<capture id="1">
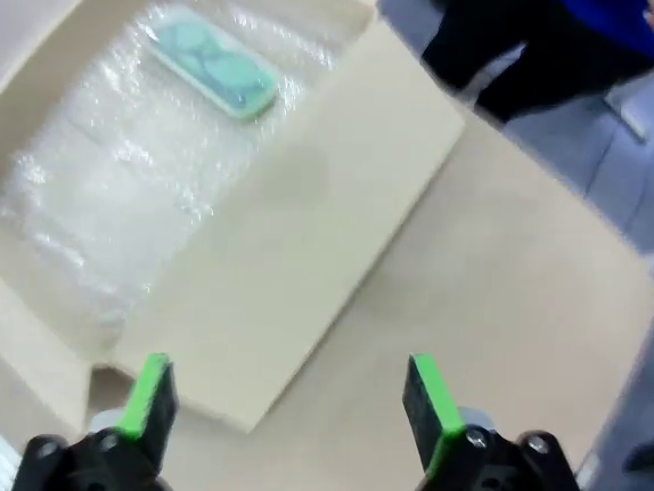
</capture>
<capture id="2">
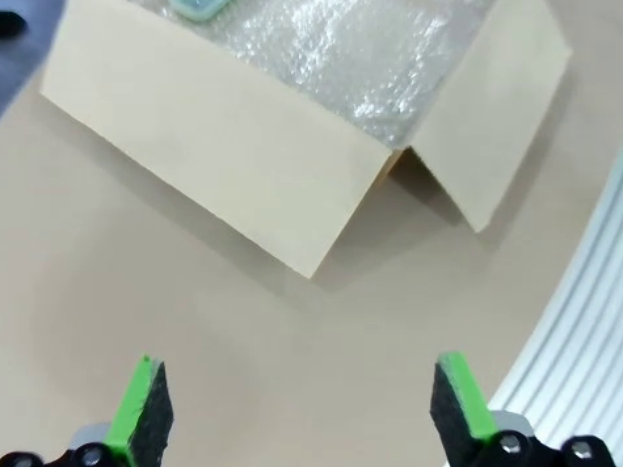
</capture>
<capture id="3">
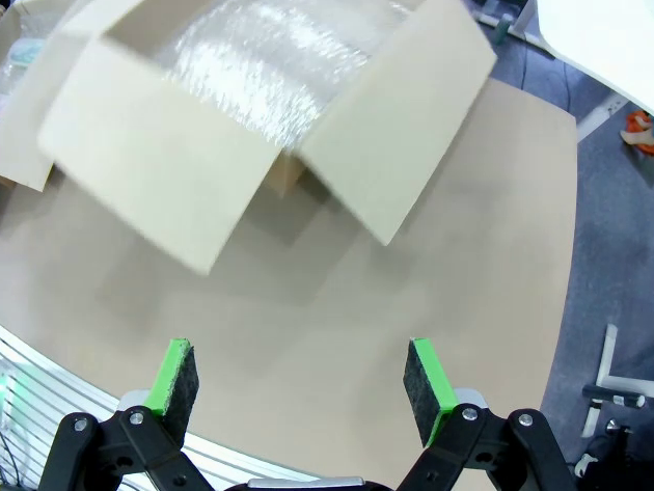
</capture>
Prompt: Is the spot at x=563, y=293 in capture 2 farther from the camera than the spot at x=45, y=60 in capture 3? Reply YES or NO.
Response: YES

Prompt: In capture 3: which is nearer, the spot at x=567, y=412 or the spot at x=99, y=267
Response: the spot at x=99, y=267

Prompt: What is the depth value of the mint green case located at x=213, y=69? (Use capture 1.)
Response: about 0.355 m

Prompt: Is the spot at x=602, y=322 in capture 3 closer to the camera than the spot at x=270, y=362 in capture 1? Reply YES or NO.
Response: NO

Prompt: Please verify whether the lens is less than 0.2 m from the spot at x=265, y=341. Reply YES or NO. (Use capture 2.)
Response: NO

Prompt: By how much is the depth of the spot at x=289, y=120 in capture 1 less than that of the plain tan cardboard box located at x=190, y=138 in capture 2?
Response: 0.107 m

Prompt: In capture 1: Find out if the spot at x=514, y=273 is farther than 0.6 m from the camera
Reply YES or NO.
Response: NO

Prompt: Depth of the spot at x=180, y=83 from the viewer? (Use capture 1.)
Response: about 0.373 m

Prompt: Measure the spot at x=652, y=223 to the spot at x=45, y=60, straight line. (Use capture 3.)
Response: about 2.323 m

